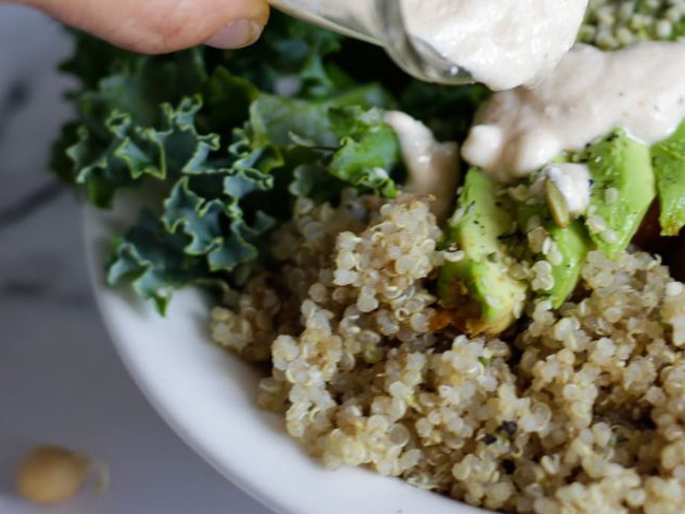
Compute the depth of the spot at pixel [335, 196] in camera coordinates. 37.8 centimetres.
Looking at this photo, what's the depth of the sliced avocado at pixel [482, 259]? 35.5 centimetres.
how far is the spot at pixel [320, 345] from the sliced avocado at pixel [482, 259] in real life 3.0 centimetres.
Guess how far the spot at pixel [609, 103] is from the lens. 36.8 centimetres.
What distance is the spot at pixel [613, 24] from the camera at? 38.4 centimetres.
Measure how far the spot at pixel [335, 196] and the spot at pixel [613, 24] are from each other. 5.8 centimetres.
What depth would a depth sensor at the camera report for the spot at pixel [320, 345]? 35.2 centimetres.
